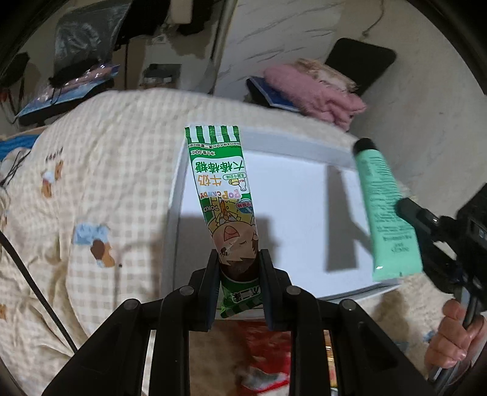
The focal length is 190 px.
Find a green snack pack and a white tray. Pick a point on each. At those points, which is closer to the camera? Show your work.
Green snack pack: at (215, 149), depth ≈ 11.5 cm
White tray: at (305, 185), depth ≈ 22.8 cm
Compare the depths: 11.5 < 22.8
Closer: green snack pack
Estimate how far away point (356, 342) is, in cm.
4.2
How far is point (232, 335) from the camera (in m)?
0.140
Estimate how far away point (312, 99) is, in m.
0.518
